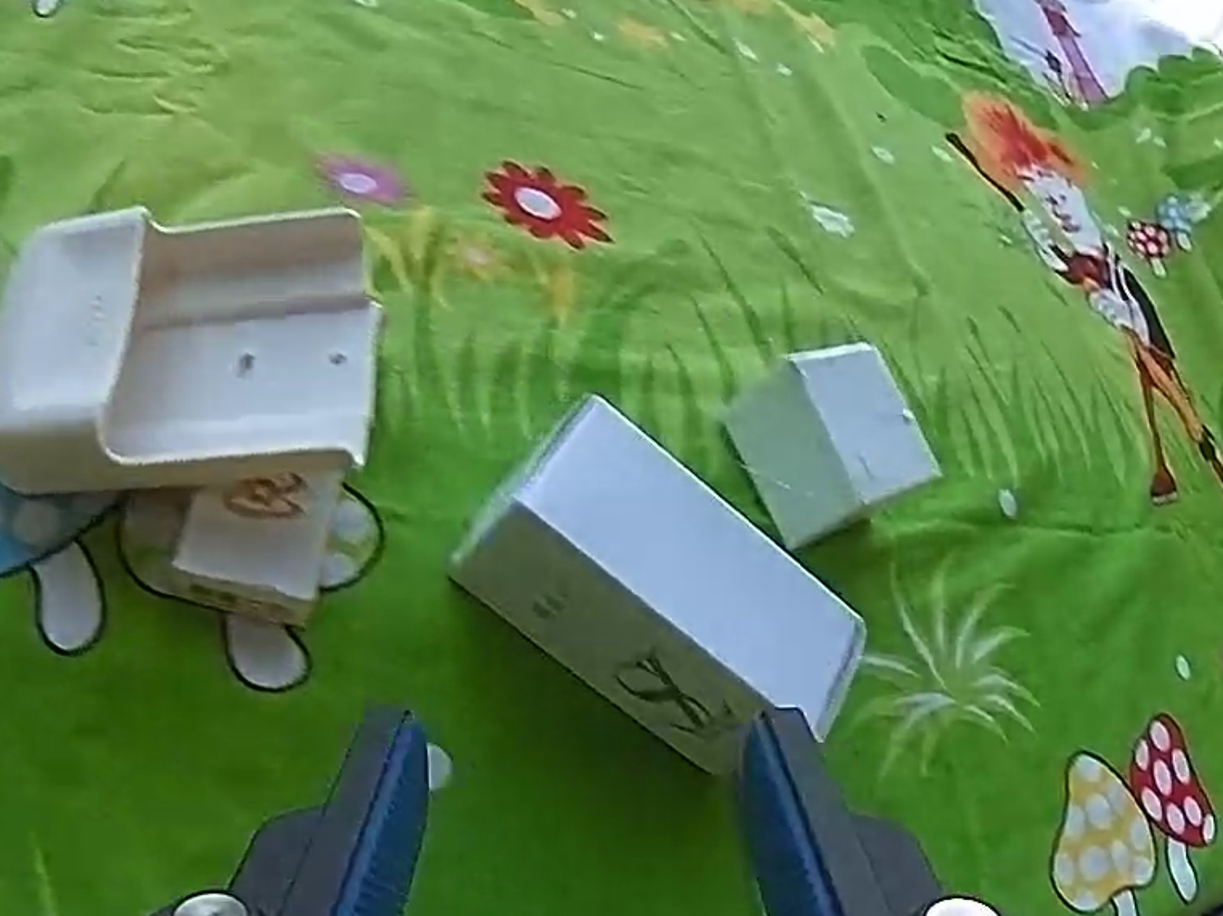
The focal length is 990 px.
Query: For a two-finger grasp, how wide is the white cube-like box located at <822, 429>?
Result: around 5.0 cm
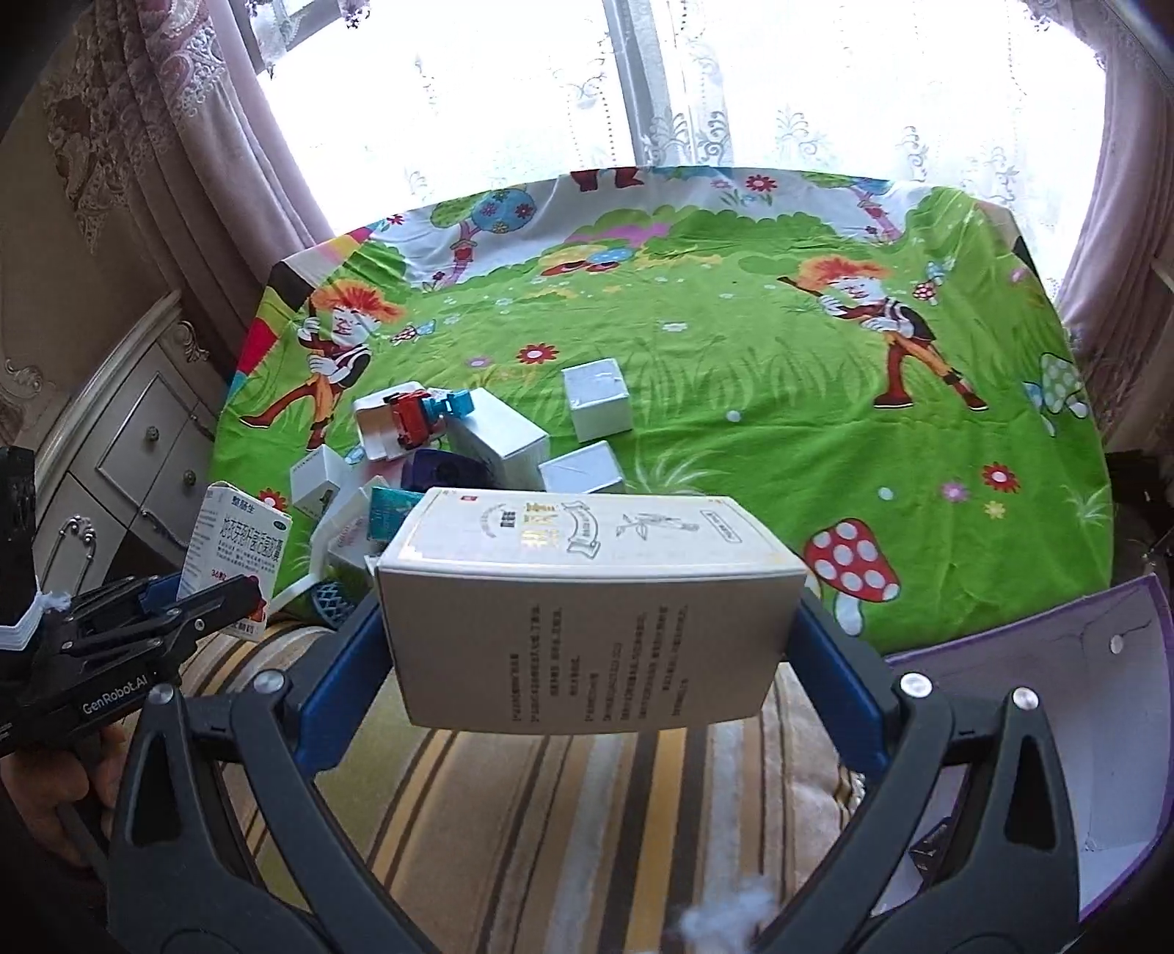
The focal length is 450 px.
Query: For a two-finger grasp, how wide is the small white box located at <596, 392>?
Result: around 4.0 cm
